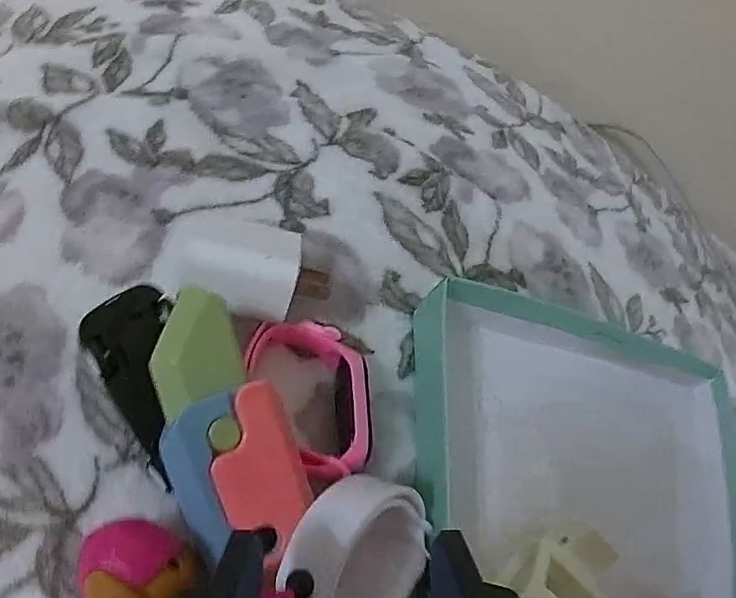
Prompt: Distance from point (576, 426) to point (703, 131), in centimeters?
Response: 36.5 cm.

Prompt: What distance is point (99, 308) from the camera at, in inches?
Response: 6.0 in.

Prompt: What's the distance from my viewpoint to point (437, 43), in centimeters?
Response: 38.9 cm.

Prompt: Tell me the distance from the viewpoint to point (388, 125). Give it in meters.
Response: 0.305 m.

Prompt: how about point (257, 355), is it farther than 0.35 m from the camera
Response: No.

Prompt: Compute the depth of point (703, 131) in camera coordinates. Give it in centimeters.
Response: 41.0 cm.

